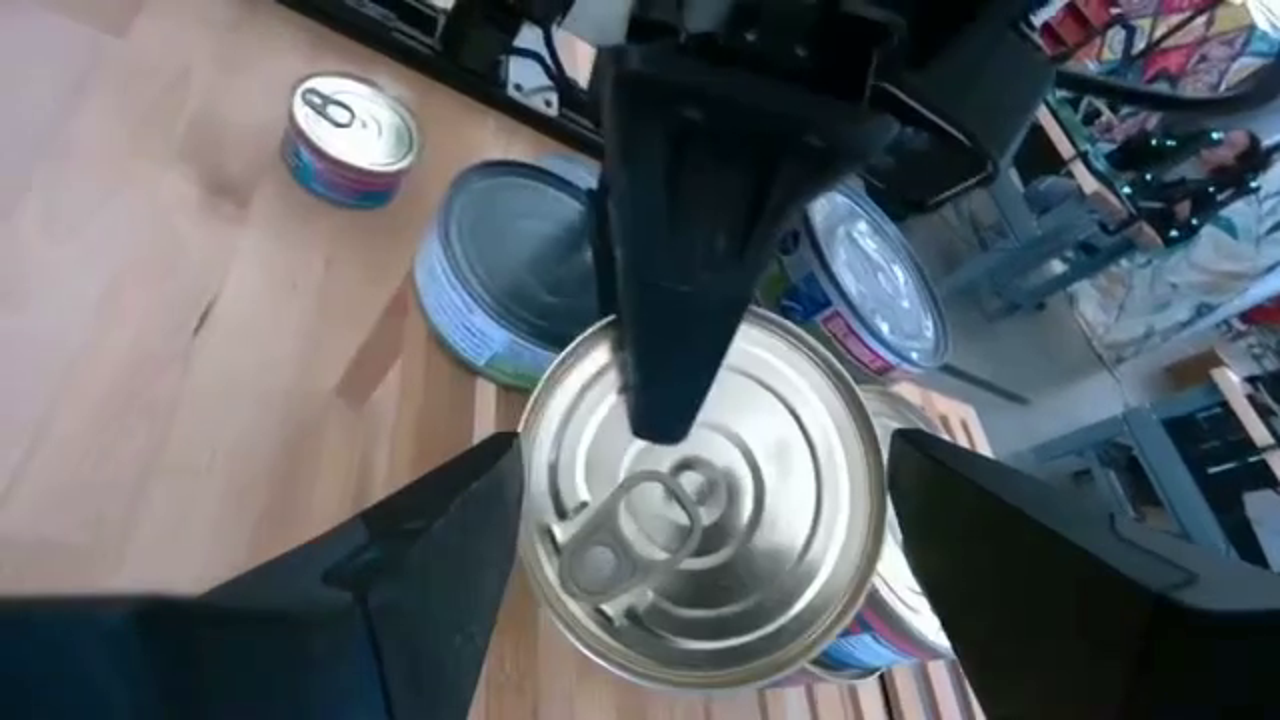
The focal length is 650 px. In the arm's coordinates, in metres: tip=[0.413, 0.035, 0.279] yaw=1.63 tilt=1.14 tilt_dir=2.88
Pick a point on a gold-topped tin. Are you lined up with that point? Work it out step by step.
Gold-topped tin: at (699, 499)
Going straight down, the gripper lands at: (582, 545)
Error right in the picture ≈ 0.023 m
Error up in the picture ≈ 0.012 m
Picture right, in the arm's axes = (cos(yaw), sin(yaw)) = (cos(1.63), sin(1.63)) = (-0.059, 0.998)
Picture up, in the arm's axes = (-sin(yaw), cos(yaw)) = (-0.998, -0.059)
Move = error right × picture right + error up × picture up = 0.023 × (-0.059, 0.998) + 0.012 × (-0.998, -0.059) = (-0.013, 0.022) m
Goal = tip + move = (0.413, 0.035) + (-0.013, 0.022) = (0.400, 0.057) m
Length of the move = √((-0.013)² + 0.022²) = 0.026 m
Lined up (within 0.02 m)? 0.026 ≥ 0.02, so no
